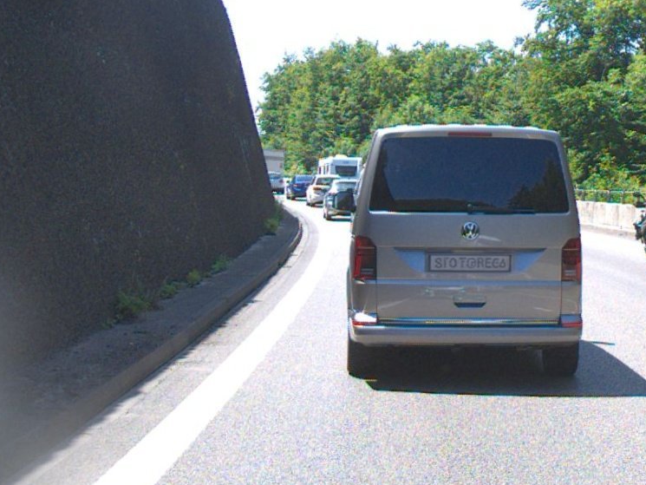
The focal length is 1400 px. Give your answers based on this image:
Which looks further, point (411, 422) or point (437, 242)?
point (437, 242)

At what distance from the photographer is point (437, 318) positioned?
1026 centimetres

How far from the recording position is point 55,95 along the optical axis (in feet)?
44.1

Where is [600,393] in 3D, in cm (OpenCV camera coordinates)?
(205, 107, 1024)

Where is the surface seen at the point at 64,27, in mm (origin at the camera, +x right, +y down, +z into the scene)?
(-2644, -2122, 14743)

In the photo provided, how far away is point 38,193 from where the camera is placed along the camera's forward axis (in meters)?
12.0

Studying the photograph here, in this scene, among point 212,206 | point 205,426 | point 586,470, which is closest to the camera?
point 586,470

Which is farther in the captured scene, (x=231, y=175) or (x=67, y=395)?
(x=231, y=175)

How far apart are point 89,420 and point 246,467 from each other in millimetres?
1889

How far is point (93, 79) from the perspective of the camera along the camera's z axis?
1534 centimetres

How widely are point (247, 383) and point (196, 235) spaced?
9.19 metres

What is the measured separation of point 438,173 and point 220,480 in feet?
11.7

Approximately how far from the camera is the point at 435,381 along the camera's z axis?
11.0 m

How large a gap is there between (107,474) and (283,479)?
3.06 ft

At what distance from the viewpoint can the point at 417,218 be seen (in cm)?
1027

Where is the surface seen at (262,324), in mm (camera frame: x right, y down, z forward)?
(-633, 833, 15191)

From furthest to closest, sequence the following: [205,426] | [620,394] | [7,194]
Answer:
1. [7,194]
2. [620,394]
3. [205,426]

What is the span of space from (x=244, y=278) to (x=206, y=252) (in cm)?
65

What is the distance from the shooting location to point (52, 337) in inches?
444

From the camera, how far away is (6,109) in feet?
38.4

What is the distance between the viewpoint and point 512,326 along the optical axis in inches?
400

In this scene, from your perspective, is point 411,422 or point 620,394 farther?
point 620,394

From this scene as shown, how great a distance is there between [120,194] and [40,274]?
3.98m
